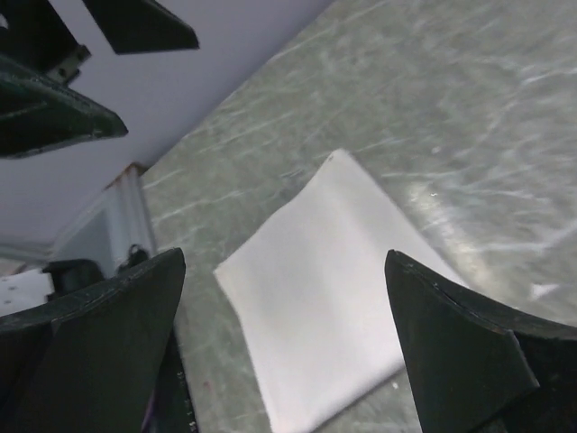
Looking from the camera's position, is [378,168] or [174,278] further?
[378,168]

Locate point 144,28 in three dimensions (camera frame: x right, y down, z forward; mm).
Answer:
(-101, -125, 236)

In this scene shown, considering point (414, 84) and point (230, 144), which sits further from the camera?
point (230, 144)

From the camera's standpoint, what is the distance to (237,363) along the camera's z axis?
0.447 metres

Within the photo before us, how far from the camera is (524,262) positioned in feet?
1.067

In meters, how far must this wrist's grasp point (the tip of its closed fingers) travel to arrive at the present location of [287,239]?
0.315

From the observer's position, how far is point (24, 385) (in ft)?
0.210

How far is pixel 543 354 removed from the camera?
0.054 m

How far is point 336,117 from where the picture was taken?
0.486 m

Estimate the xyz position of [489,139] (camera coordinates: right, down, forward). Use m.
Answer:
(0.207, -0.080, 0.375)

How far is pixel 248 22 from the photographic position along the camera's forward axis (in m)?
0.571

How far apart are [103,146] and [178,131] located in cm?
13.6

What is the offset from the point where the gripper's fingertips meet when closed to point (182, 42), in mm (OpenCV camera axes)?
(-71, -134, 89)

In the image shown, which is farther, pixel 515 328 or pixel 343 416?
pixel 343 416

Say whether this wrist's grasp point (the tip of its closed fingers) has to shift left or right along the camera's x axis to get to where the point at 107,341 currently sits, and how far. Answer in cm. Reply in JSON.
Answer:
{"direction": "left", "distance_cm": 4.3}

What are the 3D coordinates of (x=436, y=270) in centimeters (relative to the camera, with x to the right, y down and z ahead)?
(14.4, 5.7, 36.0)

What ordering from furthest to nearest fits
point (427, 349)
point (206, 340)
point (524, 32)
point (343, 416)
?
point (206, 340)
point (524, 32)
point (343, 416)
point (427, 349)

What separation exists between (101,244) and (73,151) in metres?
0.178

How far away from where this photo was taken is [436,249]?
36.8 centimetres

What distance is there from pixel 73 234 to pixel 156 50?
628 mm

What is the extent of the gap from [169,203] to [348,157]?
33.0 cm

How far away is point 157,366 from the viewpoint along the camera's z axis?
0.401 ft

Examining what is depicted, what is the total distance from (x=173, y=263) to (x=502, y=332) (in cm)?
11.2

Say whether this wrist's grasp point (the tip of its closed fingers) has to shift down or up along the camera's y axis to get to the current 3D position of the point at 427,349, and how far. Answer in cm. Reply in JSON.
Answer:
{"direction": "down", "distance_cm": 2.1}

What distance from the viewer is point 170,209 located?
23.82 inches

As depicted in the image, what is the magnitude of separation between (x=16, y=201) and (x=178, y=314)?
410 millimetres

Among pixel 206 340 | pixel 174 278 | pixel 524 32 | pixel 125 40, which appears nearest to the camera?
pixel 174 278
